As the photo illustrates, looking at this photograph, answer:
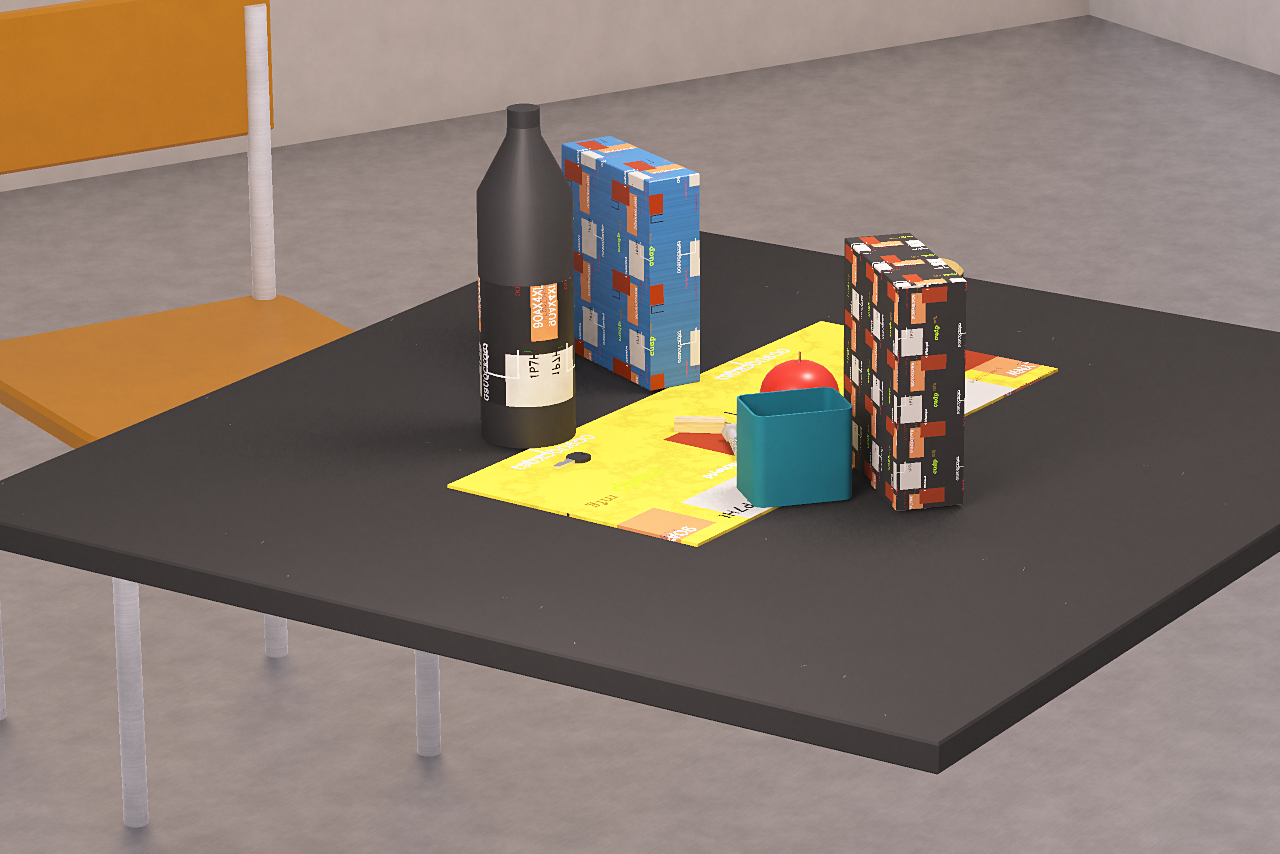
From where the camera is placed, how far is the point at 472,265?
24.134 ft

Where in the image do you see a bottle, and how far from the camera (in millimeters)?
(526, 291), 4232 millimeters

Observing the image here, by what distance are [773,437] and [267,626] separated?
68.87 inches

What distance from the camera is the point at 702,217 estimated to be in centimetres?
760.8

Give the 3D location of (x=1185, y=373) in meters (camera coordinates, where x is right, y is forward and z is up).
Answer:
(0.525, 4.488, 0.051)

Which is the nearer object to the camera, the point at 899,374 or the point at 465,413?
the point at 899,374

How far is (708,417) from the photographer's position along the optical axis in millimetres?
4328

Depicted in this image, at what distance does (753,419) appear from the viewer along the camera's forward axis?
4099mm

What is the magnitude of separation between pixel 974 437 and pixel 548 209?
1.486 ft

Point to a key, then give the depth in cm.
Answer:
(573, 459), 423.8 cm

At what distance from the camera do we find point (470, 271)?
7.325 m

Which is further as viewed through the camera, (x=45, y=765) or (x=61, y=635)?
(x=61, y=635)

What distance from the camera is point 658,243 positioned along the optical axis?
4.396 meters

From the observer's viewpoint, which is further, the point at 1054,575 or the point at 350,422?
the point at 350,422

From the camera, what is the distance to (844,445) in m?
4.122

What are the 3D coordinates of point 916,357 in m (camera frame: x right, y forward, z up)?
(0.241, 4.067, 0.061)

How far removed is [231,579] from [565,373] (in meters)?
0.450

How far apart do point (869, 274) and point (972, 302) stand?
608 mm

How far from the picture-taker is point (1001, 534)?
4058mm
